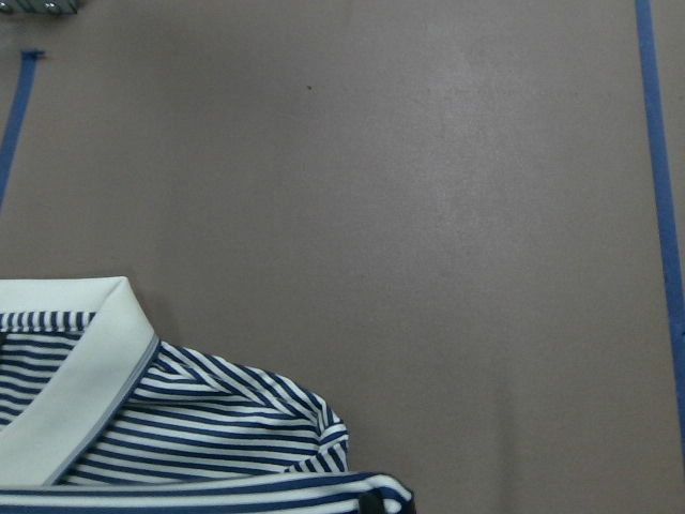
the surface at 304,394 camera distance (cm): 25.7
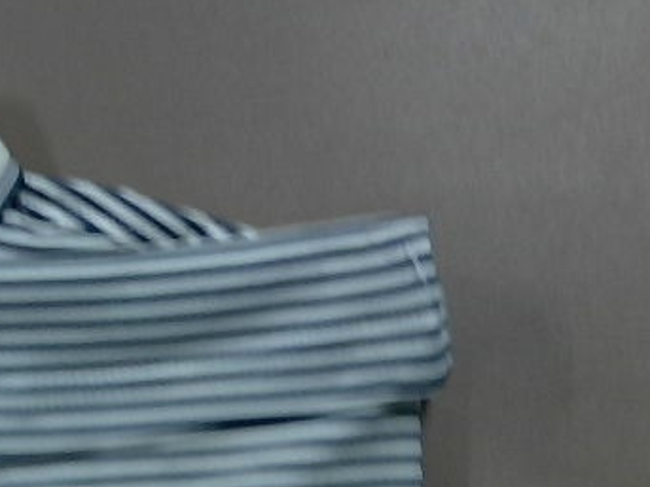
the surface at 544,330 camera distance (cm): 25.0
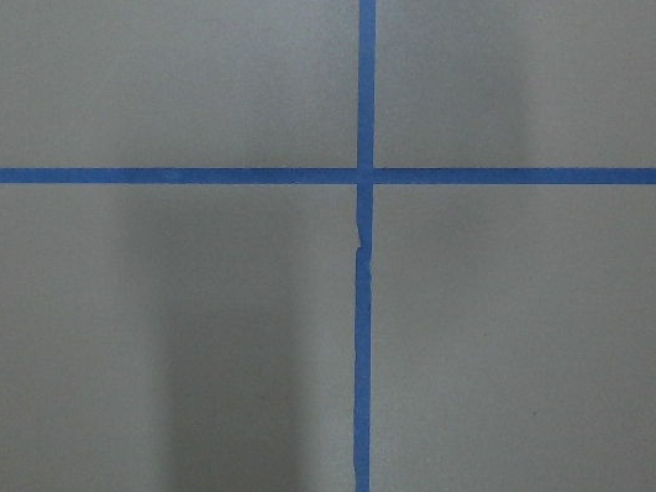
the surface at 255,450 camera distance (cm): 36.5
